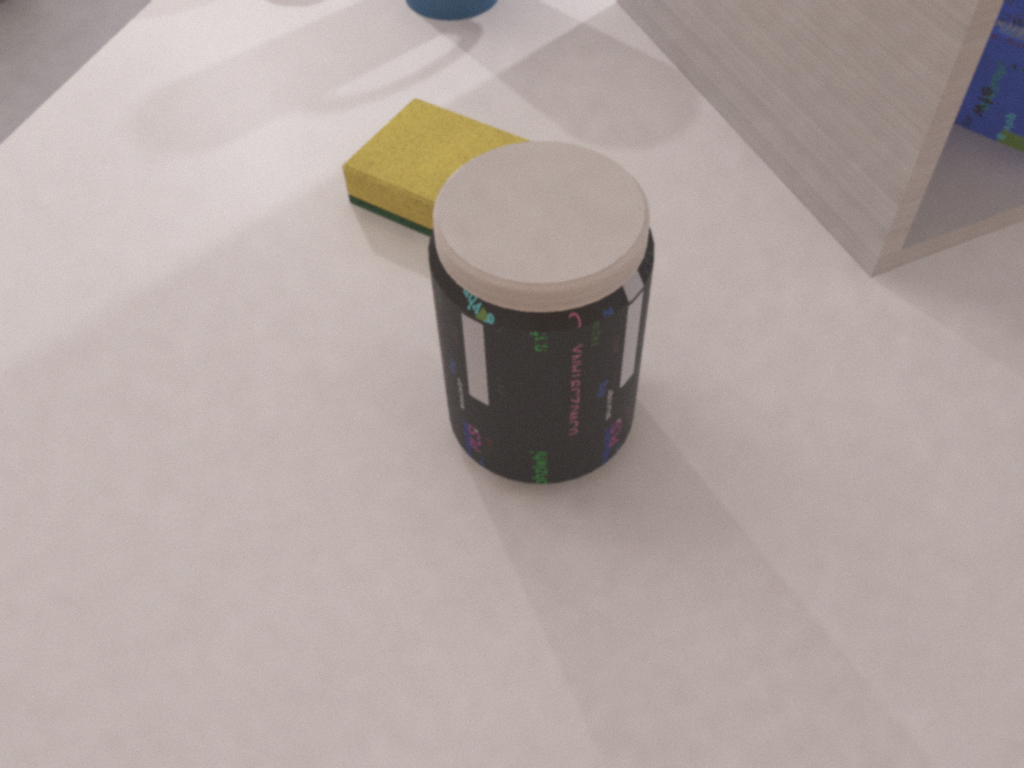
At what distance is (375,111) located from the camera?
0.62 metres

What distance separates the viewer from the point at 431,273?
37.7 cm

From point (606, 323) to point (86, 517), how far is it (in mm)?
256

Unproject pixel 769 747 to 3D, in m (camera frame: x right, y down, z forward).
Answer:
(0.099, 0.140, 0.372)

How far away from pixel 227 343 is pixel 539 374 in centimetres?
20.4

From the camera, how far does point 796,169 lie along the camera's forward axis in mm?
549

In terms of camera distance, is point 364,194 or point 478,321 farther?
point 364,194

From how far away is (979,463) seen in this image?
0.45 meters

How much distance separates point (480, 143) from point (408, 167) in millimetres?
44

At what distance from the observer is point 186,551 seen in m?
0.43

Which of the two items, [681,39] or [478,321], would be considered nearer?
[478,321]

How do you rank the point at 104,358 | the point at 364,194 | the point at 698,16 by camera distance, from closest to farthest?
the point at 104,358
the point at 364,194
the point at 698,16

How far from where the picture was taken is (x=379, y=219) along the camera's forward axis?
1.822ft

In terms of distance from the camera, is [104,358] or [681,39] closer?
[104,358]

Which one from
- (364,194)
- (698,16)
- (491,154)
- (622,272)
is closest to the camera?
(622,272)

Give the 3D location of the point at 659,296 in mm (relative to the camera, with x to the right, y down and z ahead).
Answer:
(78, -46, 514)

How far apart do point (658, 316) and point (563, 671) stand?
19.7 cm

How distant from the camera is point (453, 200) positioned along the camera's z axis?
369mm

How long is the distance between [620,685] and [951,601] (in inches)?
5.71

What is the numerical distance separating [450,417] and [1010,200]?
33.3 centimetres

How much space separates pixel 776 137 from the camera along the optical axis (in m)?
0.56

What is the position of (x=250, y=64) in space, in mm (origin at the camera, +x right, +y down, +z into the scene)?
(-175, -214, 650)

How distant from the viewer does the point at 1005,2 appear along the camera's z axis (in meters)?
0.56
